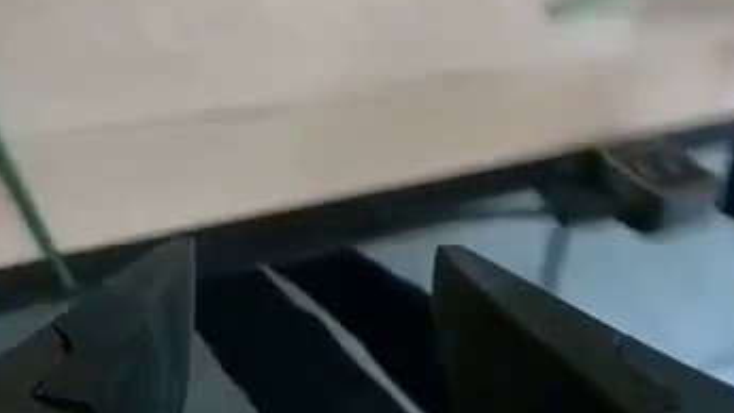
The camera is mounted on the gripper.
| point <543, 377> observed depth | 3 inches |
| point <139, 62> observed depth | 9 inches |
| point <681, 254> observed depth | 89 inches |
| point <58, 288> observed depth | 11 inches |
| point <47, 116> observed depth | 9 inches |
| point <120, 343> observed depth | 3 inches |
